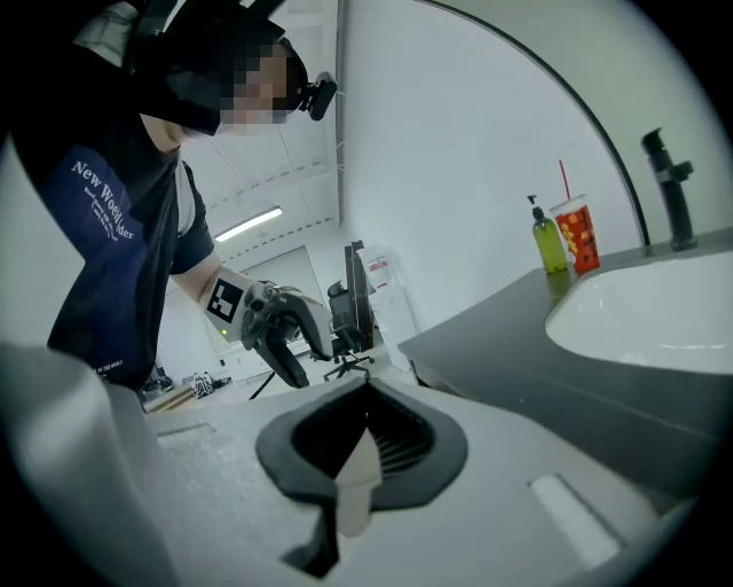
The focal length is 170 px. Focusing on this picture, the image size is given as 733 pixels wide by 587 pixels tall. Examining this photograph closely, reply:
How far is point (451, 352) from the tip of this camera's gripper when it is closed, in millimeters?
160

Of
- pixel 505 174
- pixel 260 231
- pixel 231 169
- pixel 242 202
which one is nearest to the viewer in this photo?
pixel 505 174

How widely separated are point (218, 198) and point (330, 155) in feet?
5.673

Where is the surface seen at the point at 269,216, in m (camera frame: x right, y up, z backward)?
(-1.473, 1.180, -2.343)

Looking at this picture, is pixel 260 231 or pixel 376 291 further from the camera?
pixel 260 231

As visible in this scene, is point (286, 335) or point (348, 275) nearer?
point (286, 335)

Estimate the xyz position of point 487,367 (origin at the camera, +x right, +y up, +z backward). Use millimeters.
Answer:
(130, -80, -154)

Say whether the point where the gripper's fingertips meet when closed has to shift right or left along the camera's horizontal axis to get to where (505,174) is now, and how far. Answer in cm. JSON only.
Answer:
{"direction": "right", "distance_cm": 47.1}

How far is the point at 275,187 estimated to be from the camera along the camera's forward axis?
6.929 ft

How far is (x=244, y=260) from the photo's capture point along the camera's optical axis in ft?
12.632

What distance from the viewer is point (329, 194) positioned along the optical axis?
3.071 meters

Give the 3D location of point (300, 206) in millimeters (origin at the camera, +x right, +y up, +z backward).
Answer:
(-1279, 1696, -3102)

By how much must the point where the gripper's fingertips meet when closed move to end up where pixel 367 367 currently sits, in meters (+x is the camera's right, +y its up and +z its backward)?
(0.028, -0.894, -1.983)

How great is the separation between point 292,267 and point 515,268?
4.277 metres

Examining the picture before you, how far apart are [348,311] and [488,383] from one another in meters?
1.972

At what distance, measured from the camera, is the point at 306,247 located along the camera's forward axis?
4.048 meters

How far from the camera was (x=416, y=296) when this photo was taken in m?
1.536

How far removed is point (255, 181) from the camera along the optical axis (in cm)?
197.0

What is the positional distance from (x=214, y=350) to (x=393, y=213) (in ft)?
17.076

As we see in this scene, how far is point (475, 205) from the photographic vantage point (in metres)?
0.599

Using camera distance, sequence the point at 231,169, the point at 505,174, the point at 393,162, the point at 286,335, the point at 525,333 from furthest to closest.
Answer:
1. the point at 231,169
2. the point at 393,162
3. the point at 505,174
4. the point at 286,335
5. the point at 525,333

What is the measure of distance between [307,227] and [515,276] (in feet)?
14.259

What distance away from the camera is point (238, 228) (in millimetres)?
2224

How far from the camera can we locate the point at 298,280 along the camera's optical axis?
13.318ft

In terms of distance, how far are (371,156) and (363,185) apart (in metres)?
0.464

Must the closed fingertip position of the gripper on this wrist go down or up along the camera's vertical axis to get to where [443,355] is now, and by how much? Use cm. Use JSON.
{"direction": "down", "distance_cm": 3.1}

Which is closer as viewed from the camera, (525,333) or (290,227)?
(525,333)
